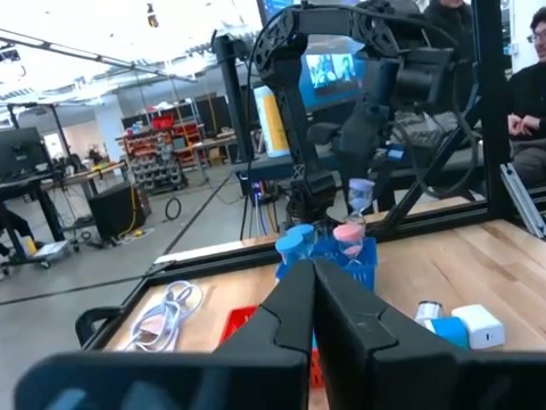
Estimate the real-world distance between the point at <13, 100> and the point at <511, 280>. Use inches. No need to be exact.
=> 219 in
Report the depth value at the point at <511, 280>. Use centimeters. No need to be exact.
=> 49 cm
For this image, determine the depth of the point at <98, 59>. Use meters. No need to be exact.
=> 4.39 m
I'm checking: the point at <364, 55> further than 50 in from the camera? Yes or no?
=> no
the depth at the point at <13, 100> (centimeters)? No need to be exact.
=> 455 cm
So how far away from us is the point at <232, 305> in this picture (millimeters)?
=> 609 mm
